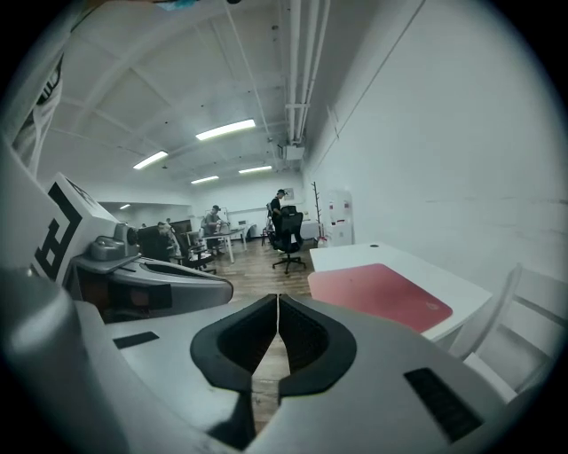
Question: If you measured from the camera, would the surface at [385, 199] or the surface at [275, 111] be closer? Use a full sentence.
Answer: In the comparison between the surface at [385, 199] and the surface at [275, 111], the closer to the camera is the surface at [385, 199].

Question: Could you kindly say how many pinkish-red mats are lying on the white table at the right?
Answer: Just one mat.

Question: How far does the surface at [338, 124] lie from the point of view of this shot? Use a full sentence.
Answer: The surface at [338, 124] sits 1.6 m from the camera.

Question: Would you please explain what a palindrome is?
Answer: A palindrome is a word or phrase that reads the same forwards and backwards, such as "level".

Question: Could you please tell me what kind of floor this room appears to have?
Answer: A wood-look floor.

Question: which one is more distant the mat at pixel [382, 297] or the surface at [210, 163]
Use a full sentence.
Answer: Between the mat at pixel [382, 297] and the surface at [210, 163], the greater distance from the camera belongs to the surface at [210, 163].

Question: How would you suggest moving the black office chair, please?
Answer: Please hold it by the backrest and roll it gently along on its wheels.

